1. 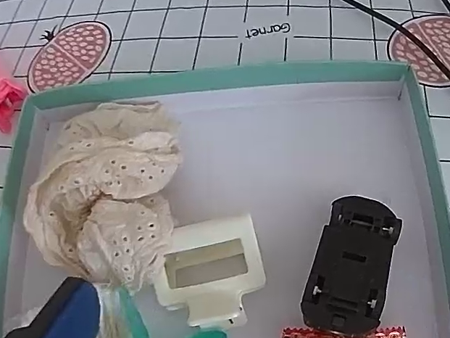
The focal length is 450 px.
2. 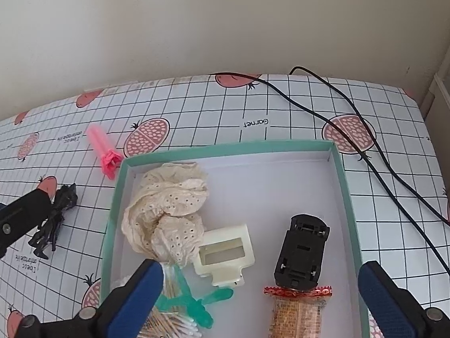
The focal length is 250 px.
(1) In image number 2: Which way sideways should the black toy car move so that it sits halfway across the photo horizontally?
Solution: left
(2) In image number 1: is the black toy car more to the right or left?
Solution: right
